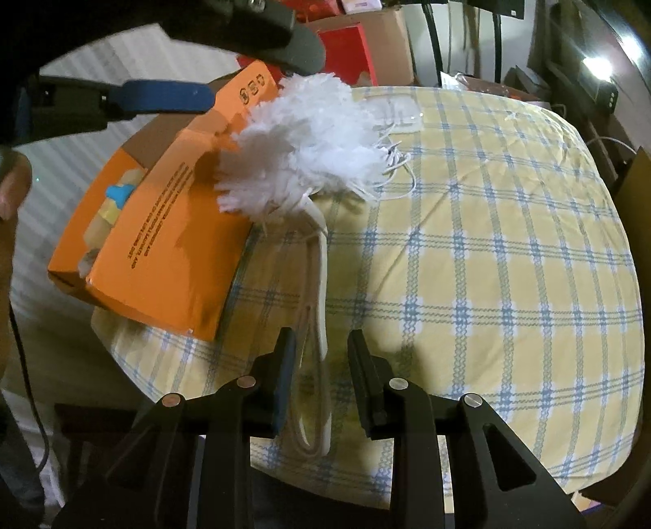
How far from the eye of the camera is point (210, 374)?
146mm

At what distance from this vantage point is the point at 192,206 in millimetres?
130

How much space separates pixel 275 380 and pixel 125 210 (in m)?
0.100

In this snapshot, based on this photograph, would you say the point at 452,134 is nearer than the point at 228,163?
No

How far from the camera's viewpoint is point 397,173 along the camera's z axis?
7.08 inches

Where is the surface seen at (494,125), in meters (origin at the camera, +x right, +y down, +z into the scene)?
(0.180, -0.149, 0.178)

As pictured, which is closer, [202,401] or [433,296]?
[202,401]

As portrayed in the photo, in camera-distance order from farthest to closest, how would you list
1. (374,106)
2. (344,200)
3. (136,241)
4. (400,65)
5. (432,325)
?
1. (400,65)
2. (374,106)
3. (344,200)
4. (432,325)
5. (136,241)

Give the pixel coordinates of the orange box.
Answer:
(163, 244)

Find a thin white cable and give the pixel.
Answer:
(391, 179)

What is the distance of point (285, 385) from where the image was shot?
0.269 ft

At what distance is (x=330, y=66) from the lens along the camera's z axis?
0.448 meters

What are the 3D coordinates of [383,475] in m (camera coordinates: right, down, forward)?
(0.032, 0.103, 0.092)

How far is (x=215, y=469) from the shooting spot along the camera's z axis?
0.135 feet

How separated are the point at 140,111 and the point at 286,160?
3.41 inches

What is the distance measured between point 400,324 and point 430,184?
107mm

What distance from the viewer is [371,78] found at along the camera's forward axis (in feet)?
1.505

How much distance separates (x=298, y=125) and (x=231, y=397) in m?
0.146

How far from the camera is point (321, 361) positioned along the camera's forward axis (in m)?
0.129
